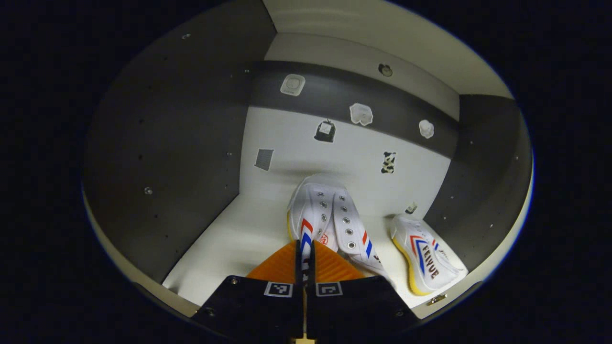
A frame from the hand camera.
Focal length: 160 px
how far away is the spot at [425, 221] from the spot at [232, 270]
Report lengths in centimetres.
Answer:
Somewhere around 45.5 centimetres.
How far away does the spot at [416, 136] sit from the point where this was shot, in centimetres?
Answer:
Depth: 24.4 centimetres.
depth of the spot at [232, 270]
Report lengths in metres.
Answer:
0.131 metres.
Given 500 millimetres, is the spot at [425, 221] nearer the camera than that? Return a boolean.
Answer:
true
